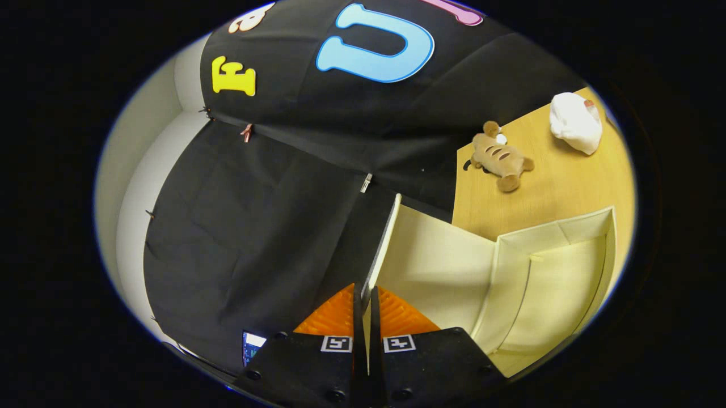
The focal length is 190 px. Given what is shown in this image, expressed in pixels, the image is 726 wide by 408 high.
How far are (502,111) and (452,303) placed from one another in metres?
0.64

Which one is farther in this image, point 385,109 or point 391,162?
point 391,162

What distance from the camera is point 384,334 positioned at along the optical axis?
7.6 cm

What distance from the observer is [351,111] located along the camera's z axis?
618 millimetres

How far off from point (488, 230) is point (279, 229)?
798mm

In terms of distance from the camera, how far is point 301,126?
75.8cm

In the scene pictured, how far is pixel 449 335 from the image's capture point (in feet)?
0.20

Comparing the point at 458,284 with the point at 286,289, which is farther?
the point at 286,289

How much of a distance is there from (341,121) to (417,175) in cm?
47.8

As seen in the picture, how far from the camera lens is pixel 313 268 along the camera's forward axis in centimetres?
75.9

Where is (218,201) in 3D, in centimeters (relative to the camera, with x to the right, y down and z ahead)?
(-75.6, -5.8, 71.3)

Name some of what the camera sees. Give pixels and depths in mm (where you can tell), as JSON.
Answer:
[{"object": "storage box", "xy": [545, 283]}, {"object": "small brown plush toy", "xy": [502, 158], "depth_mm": 361}, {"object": "wooden table", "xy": [561, 187]}]

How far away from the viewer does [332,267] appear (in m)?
0.78

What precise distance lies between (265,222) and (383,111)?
728mm

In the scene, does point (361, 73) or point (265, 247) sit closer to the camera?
point (361, 73)

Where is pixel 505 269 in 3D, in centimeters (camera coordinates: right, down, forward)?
(19.9, 9.7, 20.4)

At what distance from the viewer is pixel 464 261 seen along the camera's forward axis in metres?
0.21

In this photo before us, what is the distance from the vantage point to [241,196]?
752 mm
